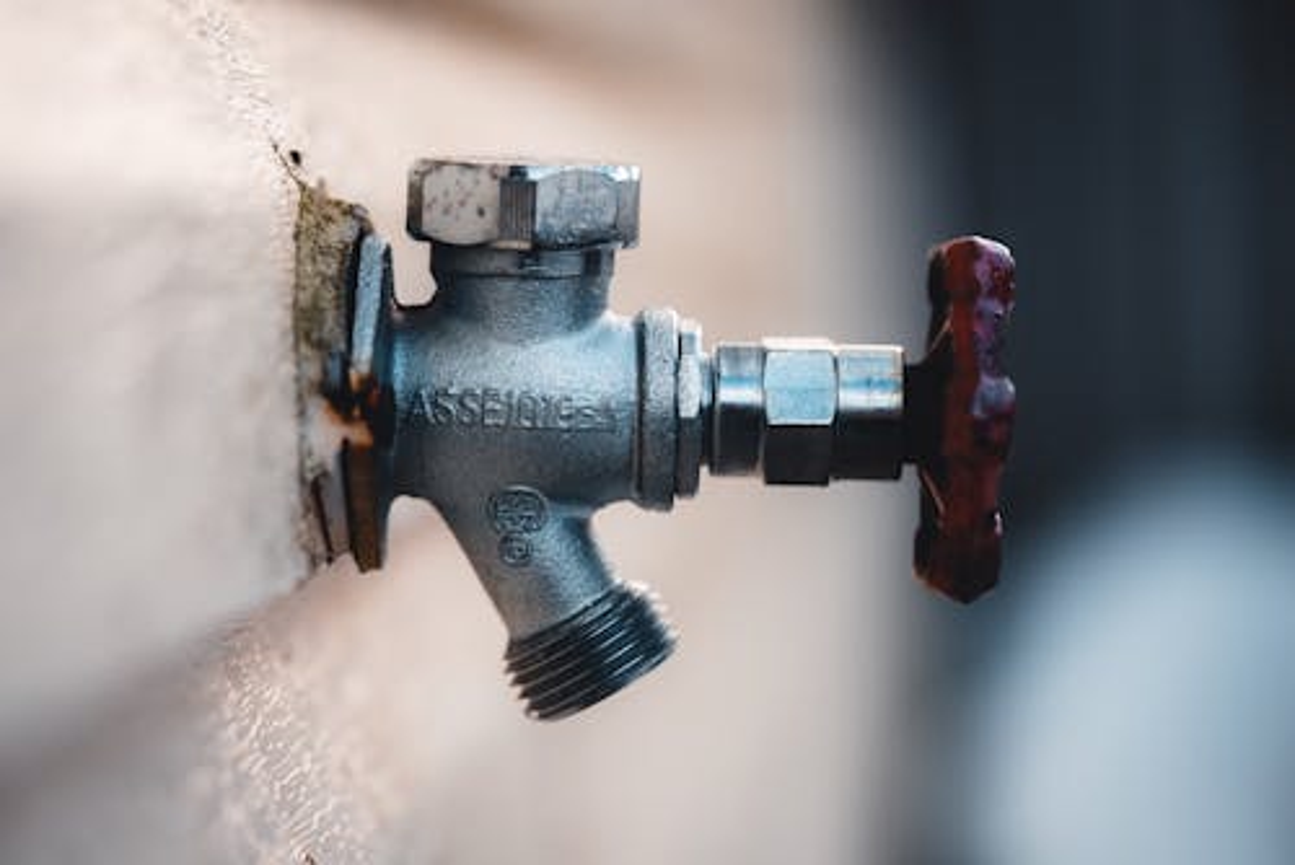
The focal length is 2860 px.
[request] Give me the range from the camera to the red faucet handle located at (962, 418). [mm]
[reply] ~453 mm
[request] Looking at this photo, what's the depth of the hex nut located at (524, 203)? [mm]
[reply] ~461 mm
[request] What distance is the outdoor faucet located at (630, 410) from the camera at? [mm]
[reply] ~471 mm
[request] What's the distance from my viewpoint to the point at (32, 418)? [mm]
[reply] ~394 mm
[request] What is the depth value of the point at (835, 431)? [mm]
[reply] ~472 mm
